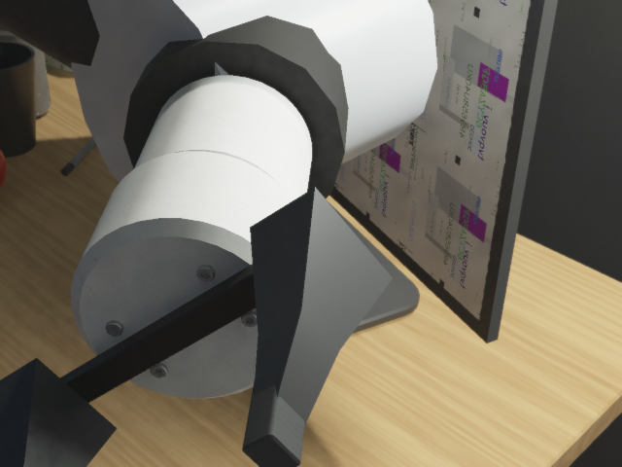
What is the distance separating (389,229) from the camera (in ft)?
1.989

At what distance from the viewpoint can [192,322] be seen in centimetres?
25.4

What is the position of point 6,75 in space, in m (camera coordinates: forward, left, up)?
(0.892, 0.288, 0.149)

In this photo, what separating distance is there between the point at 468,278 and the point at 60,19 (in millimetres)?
272

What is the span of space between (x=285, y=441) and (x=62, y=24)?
0.819 ft

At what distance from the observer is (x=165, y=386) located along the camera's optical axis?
0.907ft

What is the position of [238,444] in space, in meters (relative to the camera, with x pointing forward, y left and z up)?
(0.633, 0.049, -0.141)

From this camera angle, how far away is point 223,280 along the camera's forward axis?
25.3 cm

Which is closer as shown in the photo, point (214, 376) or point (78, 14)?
point (214, 376)

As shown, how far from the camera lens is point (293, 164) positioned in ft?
1.006

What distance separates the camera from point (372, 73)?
0.381m

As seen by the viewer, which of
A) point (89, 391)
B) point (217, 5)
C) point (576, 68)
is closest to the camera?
point (89, 391)

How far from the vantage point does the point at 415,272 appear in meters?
0.592

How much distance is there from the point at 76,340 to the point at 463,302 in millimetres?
317

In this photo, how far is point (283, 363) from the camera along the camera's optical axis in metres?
0.200

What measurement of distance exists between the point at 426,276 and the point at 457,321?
17.8 cm

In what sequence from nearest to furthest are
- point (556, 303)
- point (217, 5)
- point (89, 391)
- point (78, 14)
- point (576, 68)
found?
point (89, 391) → point (217, 5) → point (78, 14) → point (556, 303) → point (576, 68)

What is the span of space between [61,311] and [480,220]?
1.234ft

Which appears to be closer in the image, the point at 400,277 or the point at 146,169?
the point at 146,169

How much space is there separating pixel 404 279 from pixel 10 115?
1.394 feet

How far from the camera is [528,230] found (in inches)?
47.29

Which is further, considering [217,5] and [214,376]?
[217,5]

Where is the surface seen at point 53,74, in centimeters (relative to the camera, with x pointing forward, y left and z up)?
(111.6, 30.4, 18.8)
